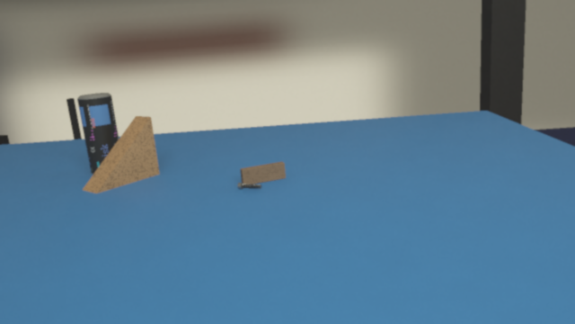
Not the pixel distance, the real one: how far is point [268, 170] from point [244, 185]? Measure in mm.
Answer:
46 mm.
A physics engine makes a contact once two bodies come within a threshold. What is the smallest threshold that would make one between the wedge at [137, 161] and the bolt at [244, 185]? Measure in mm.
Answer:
183 mm.
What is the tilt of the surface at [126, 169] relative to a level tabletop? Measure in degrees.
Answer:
90°.
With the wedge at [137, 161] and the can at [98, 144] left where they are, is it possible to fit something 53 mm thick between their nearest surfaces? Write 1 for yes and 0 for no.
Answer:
0
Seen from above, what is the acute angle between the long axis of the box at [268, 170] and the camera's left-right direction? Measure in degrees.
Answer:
21°.
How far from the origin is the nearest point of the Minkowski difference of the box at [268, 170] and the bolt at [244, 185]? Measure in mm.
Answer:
8 mm.
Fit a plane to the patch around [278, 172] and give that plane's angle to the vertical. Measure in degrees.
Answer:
0°.
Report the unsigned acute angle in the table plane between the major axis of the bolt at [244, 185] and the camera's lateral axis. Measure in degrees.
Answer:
21°.
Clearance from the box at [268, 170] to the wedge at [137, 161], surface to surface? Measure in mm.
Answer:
173 mm.
